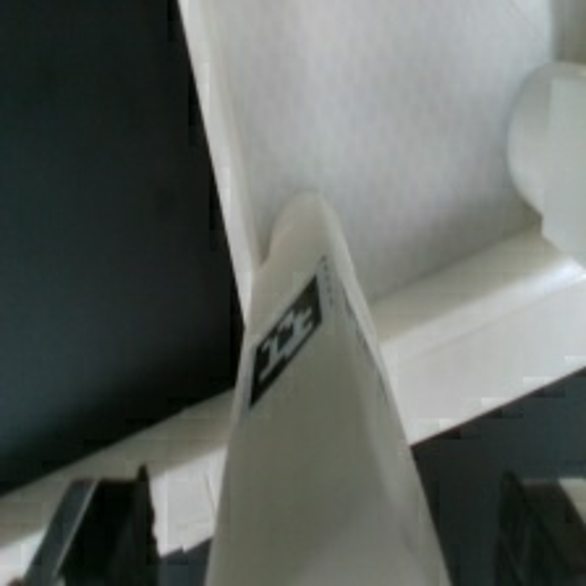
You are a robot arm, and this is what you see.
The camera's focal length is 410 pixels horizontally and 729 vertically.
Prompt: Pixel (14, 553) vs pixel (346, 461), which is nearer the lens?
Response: Closer: pixel (346, 461)

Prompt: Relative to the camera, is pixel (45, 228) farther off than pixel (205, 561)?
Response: No

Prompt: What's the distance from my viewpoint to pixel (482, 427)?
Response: Its depth is about 19.7 cm.

